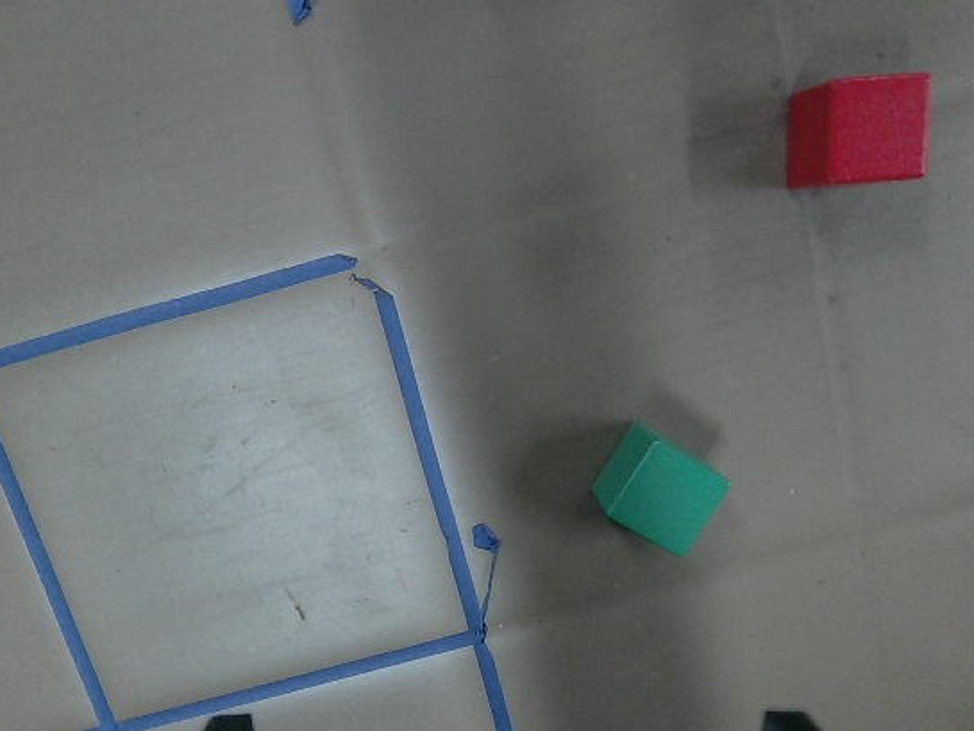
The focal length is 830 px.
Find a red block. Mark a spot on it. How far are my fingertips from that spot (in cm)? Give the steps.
Where the fingertips would meet: at (514, 729), depth ≈ 16.0 cm
Red block: at (856, 129), depth ≈ 39.9 cm
Ahead = object depth - fingertip depth = 39.9 - 16.0 = 23.9 cm
Right of the fingertips ≈ 18.4 cm
Down from the fingertips ≈ -20.4 cm
Distance = sqrt(ahead^2 + right^2 + down^2) = sqrt(23.9^2 + 18.4^2 + (-20.4)^2) = 36.4 cm
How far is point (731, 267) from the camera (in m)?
0.46
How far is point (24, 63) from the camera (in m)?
0.43
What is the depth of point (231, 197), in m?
0.45
